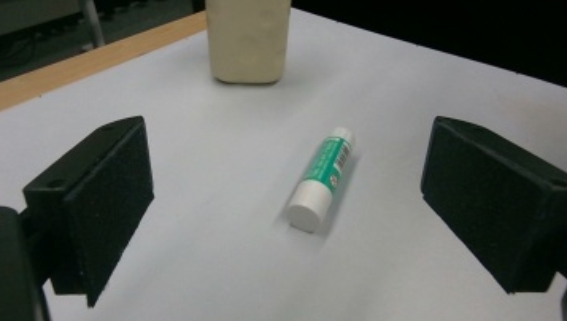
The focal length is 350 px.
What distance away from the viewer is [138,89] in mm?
357

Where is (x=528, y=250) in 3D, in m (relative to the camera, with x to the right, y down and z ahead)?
(0.051, 0.019, 0.076)

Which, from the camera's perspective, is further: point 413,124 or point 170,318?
point 413,124

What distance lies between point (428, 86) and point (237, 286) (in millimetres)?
315

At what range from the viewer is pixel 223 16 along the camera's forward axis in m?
0.32

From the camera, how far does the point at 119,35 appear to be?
1.94m

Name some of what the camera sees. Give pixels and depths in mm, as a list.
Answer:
- glue stick (321, 178): 246 mm

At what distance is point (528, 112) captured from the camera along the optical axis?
0.37m

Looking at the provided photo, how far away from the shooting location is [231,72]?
1.177ft

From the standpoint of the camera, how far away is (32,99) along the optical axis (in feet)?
1.08

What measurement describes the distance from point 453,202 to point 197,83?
0.33m

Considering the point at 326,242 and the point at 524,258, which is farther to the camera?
the point at 326,242

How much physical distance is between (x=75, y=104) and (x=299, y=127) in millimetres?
224

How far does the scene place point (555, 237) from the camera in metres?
0.07

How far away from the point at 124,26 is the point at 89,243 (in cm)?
235.6

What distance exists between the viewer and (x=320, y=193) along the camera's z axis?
237 millimetres

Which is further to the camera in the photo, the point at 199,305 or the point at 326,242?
the point at 326,242

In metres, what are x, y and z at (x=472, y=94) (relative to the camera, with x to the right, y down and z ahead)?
(0.210, -0.074, 0.393)
